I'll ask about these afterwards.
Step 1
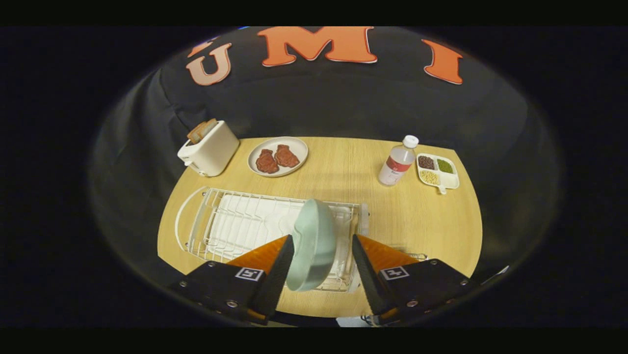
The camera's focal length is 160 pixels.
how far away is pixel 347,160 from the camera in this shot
48.5 cm
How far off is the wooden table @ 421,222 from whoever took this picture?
34.7 cm
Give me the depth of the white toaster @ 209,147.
42.1 cm
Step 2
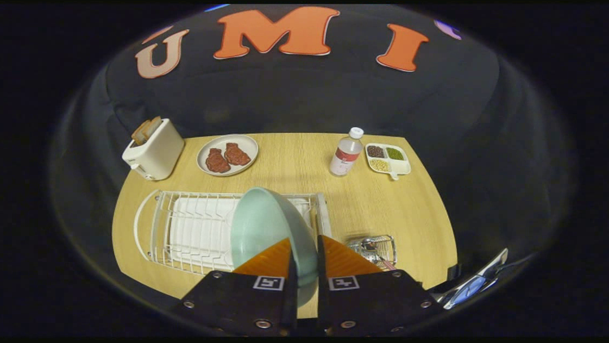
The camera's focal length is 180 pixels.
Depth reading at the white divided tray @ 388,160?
54.3 cm
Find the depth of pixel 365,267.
8.7 cm
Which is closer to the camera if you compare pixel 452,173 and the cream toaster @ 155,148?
the cream toaster @ 155,148
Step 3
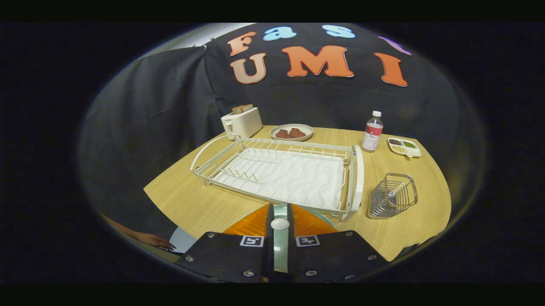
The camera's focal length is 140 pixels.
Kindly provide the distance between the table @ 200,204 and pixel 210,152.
36.5 cm
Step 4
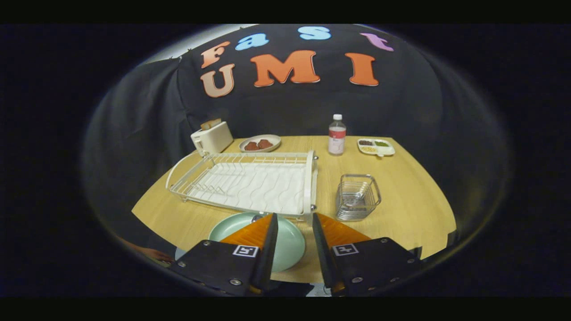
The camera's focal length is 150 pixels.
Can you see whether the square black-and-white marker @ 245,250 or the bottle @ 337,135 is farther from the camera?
the bottle
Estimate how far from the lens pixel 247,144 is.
70.2 cm
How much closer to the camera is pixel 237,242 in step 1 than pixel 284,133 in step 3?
29.4 cm
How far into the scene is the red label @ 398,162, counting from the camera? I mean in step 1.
31.6 cm
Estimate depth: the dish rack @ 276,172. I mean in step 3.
43.9 cm
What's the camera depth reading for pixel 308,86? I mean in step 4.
60.3 cm
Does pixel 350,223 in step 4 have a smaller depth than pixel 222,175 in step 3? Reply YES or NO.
YES
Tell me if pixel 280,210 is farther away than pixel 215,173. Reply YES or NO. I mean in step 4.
NO
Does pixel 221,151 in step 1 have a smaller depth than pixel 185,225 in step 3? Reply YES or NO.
NO
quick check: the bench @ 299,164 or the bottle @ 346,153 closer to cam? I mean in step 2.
the bottle
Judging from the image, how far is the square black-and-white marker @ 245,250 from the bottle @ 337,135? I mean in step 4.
48.2 cm
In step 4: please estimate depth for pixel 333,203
35.6 cm
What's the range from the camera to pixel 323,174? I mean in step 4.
45.9 cm
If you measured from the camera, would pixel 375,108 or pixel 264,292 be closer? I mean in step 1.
pixel 264,292
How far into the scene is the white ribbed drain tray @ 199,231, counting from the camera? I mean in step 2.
37.2 cm
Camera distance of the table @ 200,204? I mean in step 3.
35.1 cm
